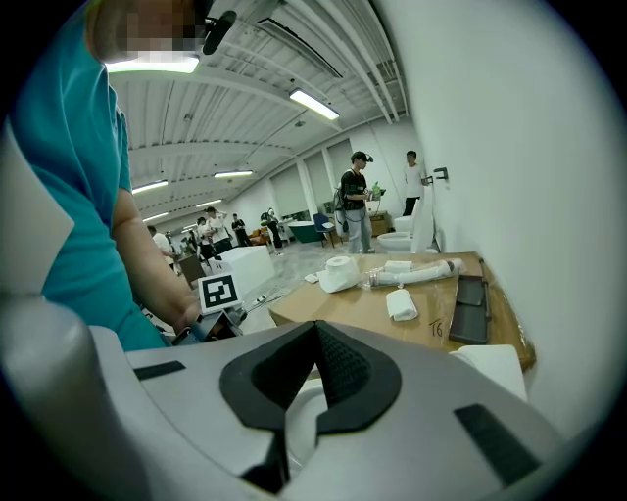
Q: I'd like to know how much farther the spot at pixel x=354, y=122 is than the spot at pixel x=291, y=302 from where the camera is.
A: About 2.25 m.
Q: Tell me the distance from the viewpoint to the spot at pixel x=242, y=141.
A: It's roughly 2.70 m from the lens.
Q: i need the depth for the spot at pixel x=368, y=128
A: Looks like 2.86 m.
Q: camera-to-spot at pixel x=301, y=152 minus camera-to-spot at pixel x=293, y=129?
A: It's 1.05 m deeper.
Q: How far does the spot at pixel x=404, y=204 lie from the point of view of this shot?
A: Estimated at 3.03 m.
